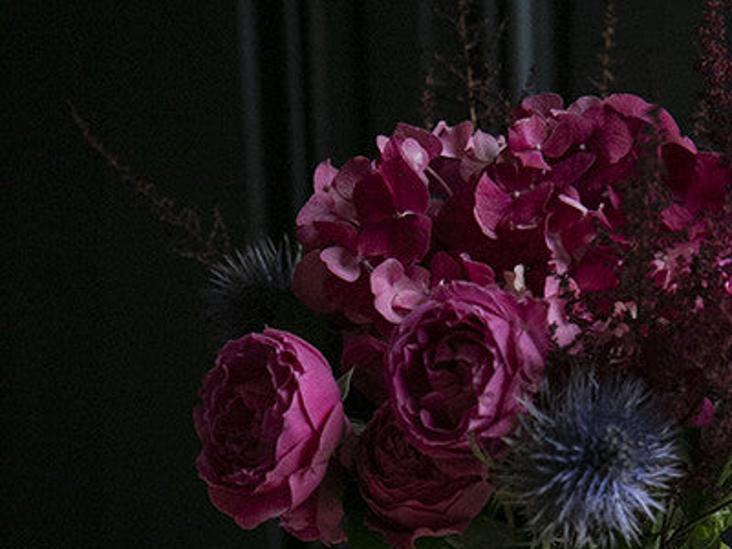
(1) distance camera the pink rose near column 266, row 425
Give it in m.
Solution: 0.873 meters.
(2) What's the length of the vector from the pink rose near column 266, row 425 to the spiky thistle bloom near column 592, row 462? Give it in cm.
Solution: 13.0 centimeters.
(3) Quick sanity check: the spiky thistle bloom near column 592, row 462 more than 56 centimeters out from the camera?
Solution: Yes.
